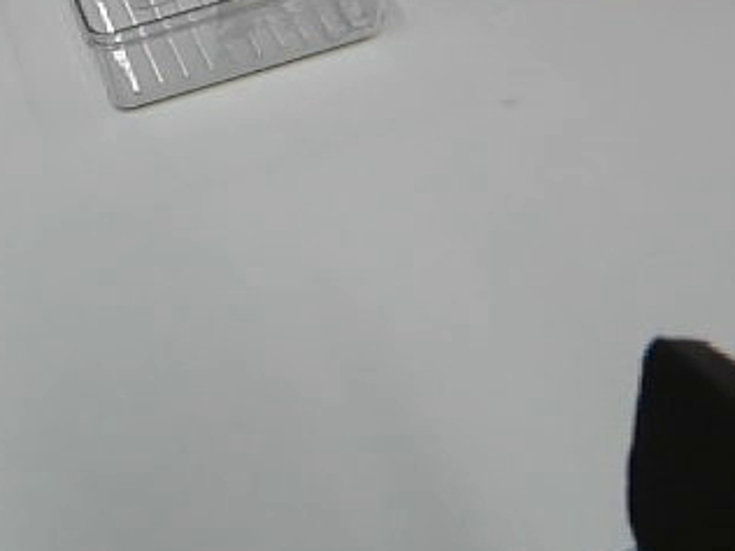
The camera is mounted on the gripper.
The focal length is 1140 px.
distance from camera to the spot at (3, 491) (cm)? 37.2 cm
I need the actual distance from the spot at (436, 233) to the spot at (226, 268), not the on-screen one. Answer in cm. 8.0 cm
Would the spot at (361, 115) be farther from the viewpoint than the spot at (322, 526)? Write 1 for yes and 0 for no. 1
Could you work out the distance between the spot at (170, 349) and the spot at (3, 491) (cm)? 7.1 cm
Give me the depth of the spot at (436, 233). Answer in cm. 43.7 cm
